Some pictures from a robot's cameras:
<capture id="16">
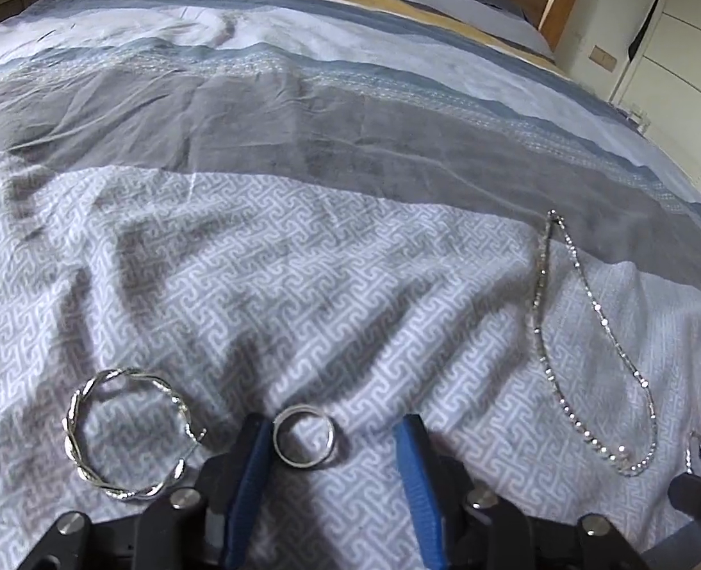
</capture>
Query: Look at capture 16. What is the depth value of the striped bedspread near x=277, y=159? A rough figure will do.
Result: The camera is 0.19m from the striped bedspread near x=277, y=159.
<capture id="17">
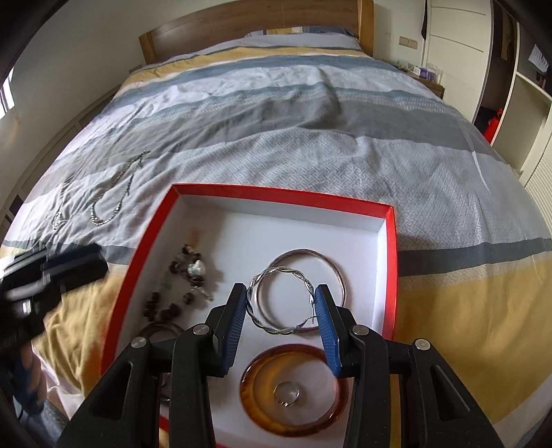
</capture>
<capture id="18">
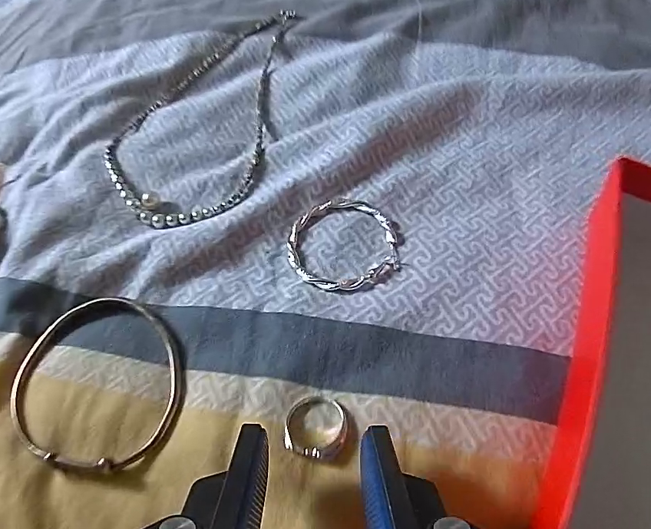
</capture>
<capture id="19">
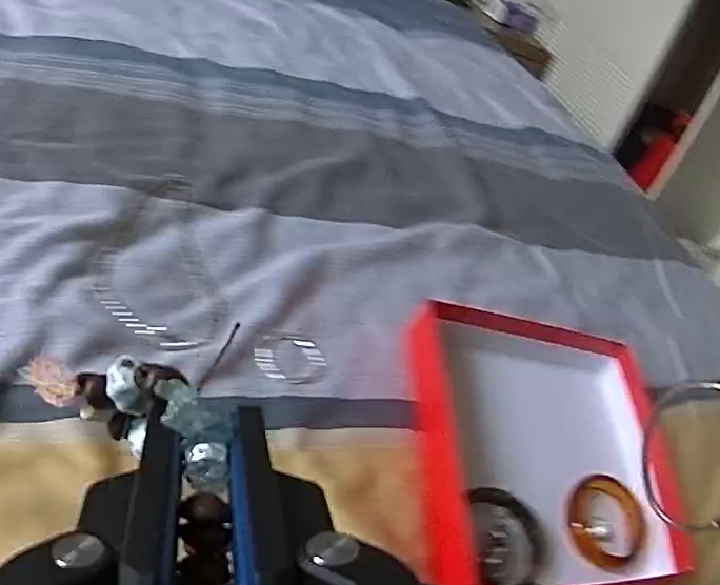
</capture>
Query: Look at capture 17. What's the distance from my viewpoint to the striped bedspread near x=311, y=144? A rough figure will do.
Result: It's 0.25m away.
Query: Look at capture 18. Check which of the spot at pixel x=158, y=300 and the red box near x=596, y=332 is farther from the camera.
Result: The farther one is the spot at pixel x=158, y=300.
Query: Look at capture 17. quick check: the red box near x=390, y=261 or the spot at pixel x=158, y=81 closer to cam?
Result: That would be the red box near x=390, y=261.
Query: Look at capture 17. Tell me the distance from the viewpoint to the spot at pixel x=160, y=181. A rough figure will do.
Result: Close to 0.26m.
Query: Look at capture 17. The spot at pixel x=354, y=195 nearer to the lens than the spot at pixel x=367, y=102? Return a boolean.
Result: True
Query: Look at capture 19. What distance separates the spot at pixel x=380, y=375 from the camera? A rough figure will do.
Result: Roughly 0.44m from the viewpoint.
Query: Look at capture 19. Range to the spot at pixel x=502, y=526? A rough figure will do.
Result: Its depth is about 0.39m.
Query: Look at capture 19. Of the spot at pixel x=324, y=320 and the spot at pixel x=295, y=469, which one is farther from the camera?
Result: The more distant is the spot at pixel x=324, y=320.
